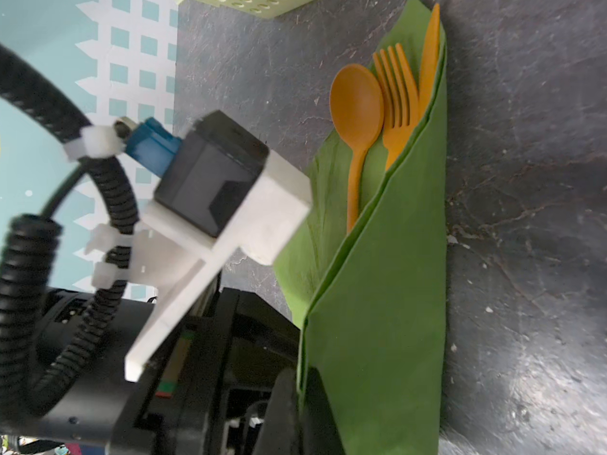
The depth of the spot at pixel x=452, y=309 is 0.15 metres.
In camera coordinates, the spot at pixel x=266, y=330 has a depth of 0.15 metres.
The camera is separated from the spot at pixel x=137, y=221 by 0.12 metres.
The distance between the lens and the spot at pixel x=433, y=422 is 0.15 metres.
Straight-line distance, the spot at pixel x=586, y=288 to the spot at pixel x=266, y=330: 0.12 metres.
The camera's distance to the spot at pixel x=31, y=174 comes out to 0.56 metres.
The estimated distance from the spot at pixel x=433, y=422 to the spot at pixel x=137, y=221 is 0.15 metres.
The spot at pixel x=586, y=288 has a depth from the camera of 0.11 metres.
